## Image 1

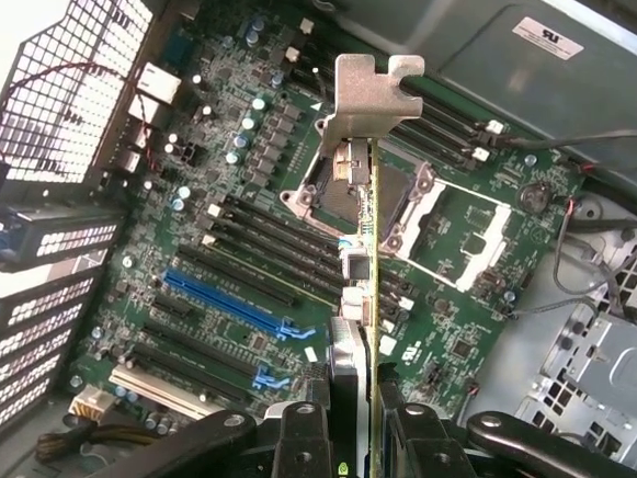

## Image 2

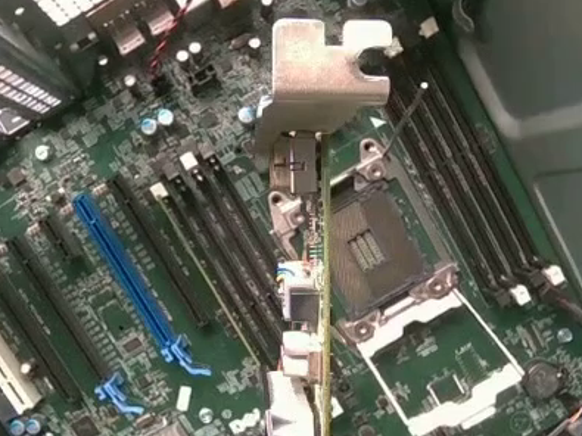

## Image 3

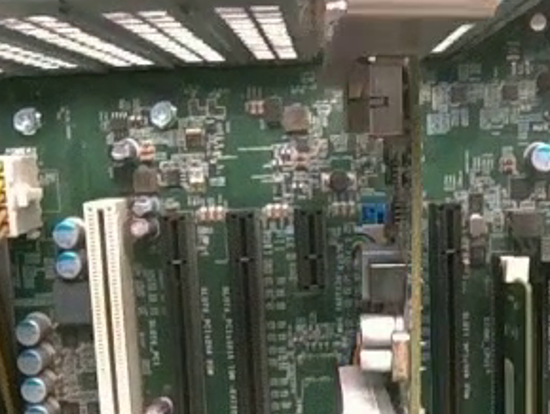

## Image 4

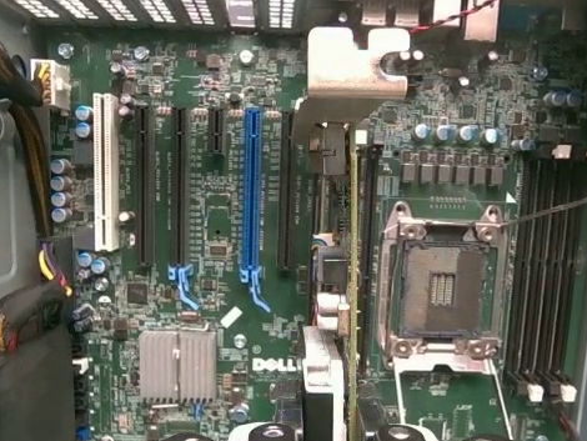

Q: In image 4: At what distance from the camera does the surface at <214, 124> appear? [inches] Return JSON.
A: {"estimate_in": 10.8}
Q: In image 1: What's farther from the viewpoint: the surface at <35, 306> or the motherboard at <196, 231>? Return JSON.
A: {"estimate": "motherboard at <196, 231>"}
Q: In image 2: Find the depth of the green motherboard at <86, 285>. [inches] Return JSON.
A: {"estimate_in": 11.9}
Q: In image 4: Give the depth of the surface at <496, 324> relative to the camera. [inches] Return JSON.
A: {"estimate_in": 11.7}
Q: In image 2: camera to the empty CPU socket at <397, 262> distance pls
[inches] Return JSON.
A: {"estimate_in": 12.4}
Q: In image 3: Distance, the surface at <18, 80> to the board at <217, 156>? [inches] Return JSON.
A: {"estimate_in": 2.5}
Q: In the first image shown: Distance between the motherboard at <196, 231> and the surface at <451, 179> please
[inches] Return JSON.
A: {"estimate_in": 7.4}
